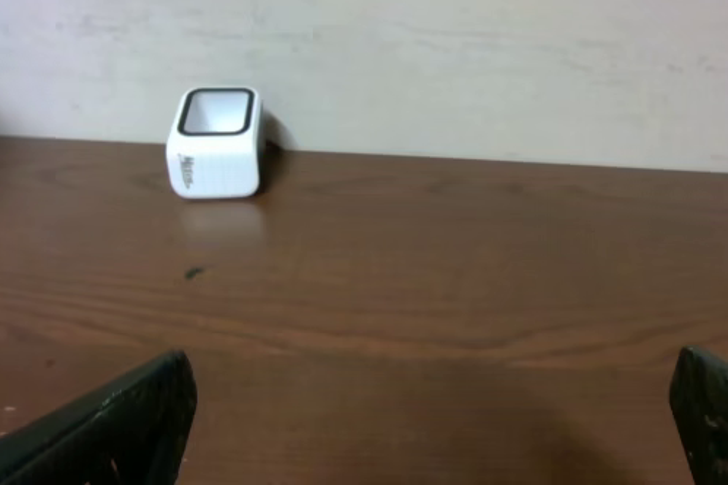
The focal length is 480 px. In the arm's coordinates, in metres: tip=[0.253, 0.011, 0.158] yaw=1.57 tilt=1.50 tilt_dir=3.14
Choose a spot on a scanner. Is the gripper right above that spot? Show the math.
Scanner: at (214, 140)
Where the gripper would land: below the image
Error right in the image ≈ -0.205 m
Error up in the image ≈ 0.373 m
Image right, in the arm's axes = (cos(yaw), sin(yaw)) = (cos(1.57), sin(1.57)) = (0.001, 1.000)
Image up, in the arm's axes = (-sin(yaw), cos(yaw)) = (-1.000, 0.001)
Move = error right · image right + error up · image up = -0.205 · (0.001, 1.000) + 0.373 · (-1.000, 0.001) = (-0.373, -0.205) m
Goal = tip + move = (0.253, 0.011) + (-0.373, -0.205) = (-0.120, -0.194) m
Length of the move = √((-0.373)² + (-0.205)²) = 0.426 m
Lined up (within 0.02 m)? 0.426 ≥ 0.02, so no
